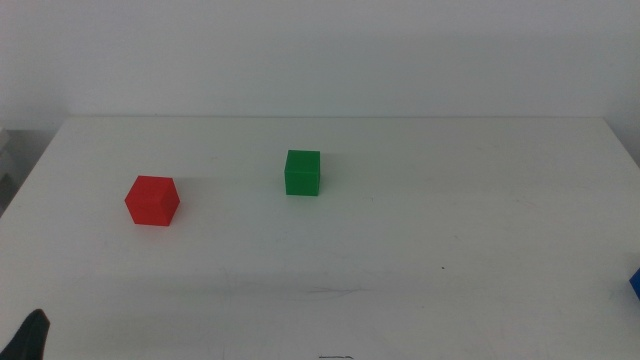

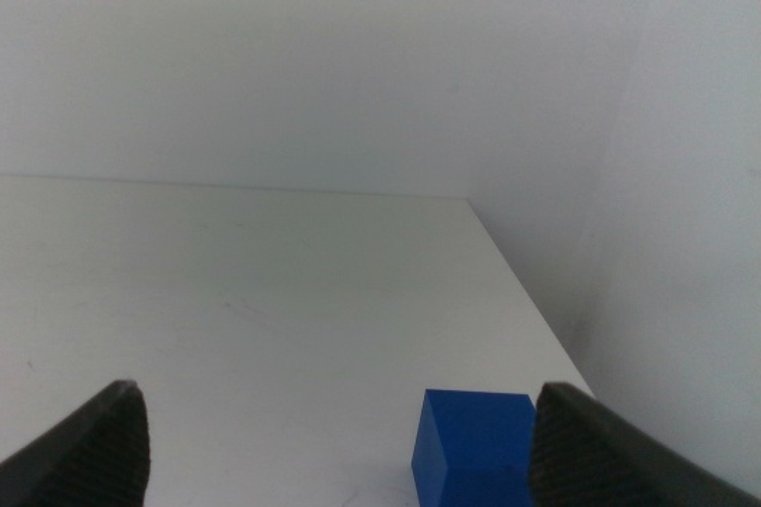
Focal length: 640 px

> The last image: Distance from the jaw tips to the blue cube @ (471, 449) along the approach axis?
122 mm
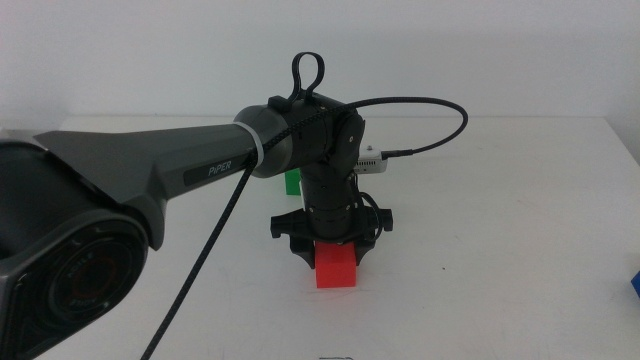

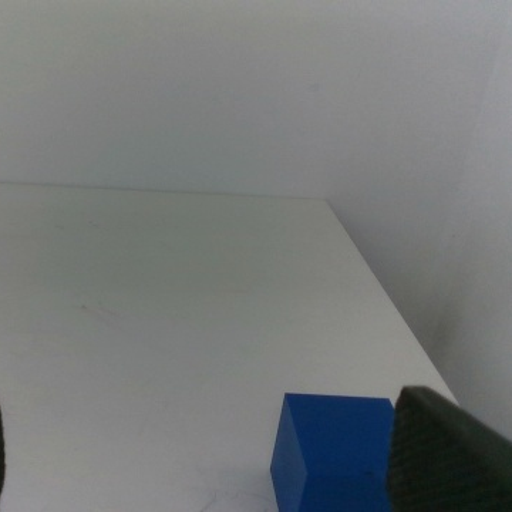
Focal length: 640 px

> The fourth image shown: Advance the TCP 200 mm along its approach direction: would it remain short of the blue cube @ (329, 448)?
no
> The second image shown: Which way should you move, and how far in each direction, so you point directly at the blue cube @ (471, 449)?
60 mm right; 99 mm down
